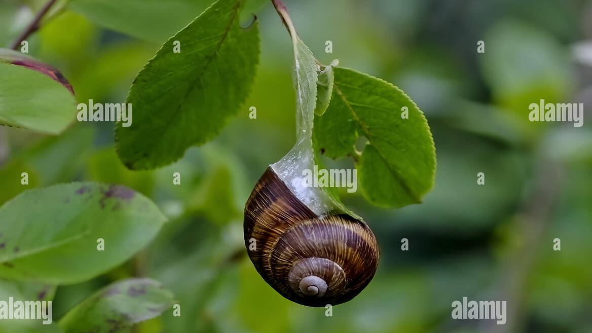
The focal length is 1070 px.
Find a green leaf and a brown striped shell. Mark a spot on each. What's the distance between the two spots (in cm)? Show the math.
Green leaf: pixel (191, 85), depth ~ 26.9 cm
Brown striped shell: pixel (306, 247), depth ~ 25.3 cm
Offset in the image plane ~ 4.9 cm
Depth offset = 26.9 - 25.3 = 1.6 cm
Distance = sqrt(offset in the image plane**2 + depth offset**2) = sqrt(4.9**2 + 1.6**2) = 5.2 cm
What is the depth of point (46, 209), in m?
0.268
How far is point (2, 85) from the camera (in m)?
0.248
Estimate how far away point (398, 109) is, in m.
0.259
